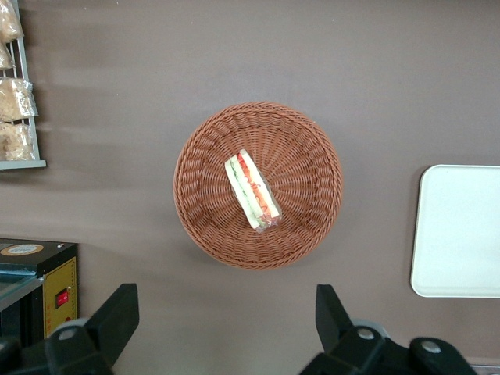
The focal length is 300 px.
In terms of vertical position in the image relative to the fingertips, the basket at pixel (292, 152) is further up.
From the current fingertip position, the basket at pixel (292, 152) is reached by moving 89 millimeters right, 57 millimeters up and 407 millimeters forward.
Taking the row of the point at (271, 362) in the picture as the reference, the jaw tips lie above it.
